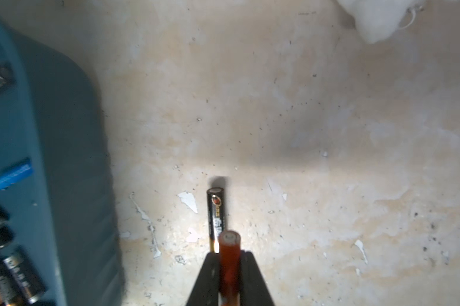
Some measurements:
Between the black-and-gold battery at (216,193) and the orange battery at (229,238), the more distant from the lens is the black-and-gold battery.
